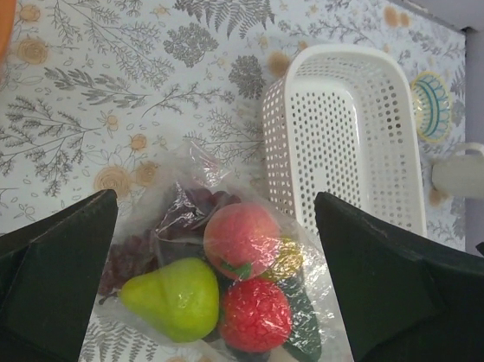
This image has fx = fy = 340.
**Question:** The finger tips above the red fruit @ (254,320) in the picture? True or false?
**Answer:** True

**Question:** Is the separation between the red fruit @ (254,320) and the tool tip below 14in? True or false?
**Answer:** True

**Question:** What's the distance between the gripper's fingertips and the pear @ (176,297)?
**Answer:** About 7.0in

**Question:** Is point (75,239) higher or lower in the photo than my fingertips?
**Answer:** Lower

